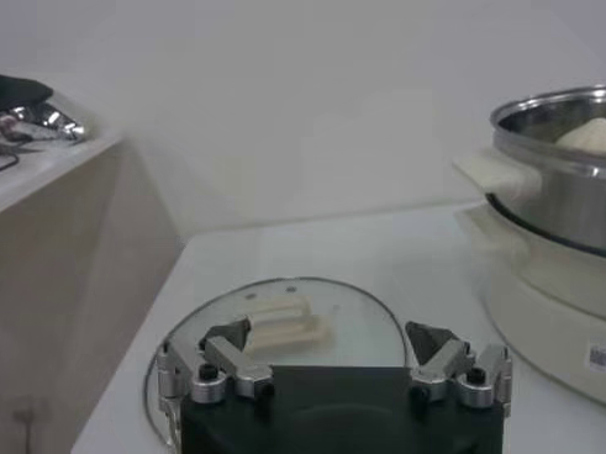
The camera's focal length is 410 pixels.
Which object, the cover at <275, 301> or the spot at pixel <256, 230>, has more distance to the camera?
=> the spot at pixel <256, 230>
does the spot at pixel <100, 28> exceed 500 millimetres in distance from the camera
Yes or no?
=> yes
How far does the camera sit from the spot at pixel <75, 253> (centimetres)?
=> 78.1 centimetres
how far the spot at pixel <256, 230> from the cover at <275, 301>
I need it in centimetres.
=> 32.1 centimetres
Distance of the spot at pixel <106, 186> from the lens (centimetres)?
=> 72.3 centimetres
